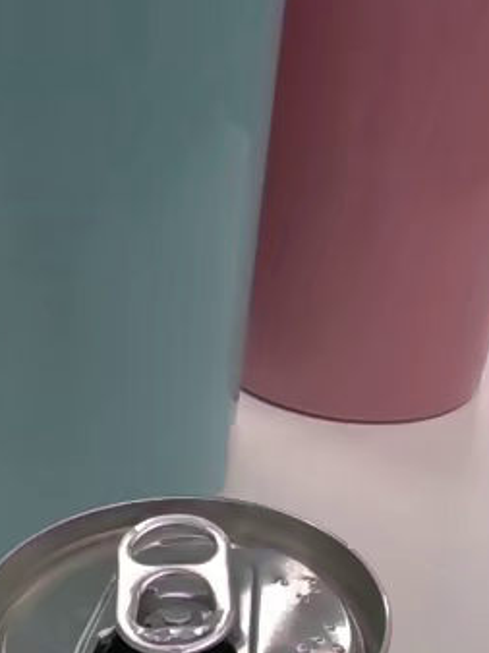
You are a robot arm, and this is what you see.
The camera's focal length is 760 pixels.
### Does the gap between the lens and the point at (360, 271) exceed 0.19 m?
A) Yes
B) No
A) Yes

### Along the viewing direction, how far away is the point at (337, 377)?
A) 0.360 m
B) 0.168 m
A) 0.360 m

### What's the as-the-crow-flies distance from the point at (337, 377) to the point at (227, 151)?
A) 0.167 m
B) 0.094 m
A) 0.167 m

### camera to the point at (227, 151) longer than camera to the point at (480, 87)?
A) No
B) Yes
A) No

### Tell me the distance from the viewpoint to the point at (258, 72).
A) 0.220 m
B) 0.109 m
A) 0.220 m

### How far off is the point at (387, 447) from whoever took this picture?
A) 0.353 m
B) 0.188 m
A) 0.353 m

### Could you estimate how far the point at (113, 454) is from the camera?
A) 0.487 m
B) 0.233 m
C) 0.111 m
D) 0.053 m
B) 0.233 m

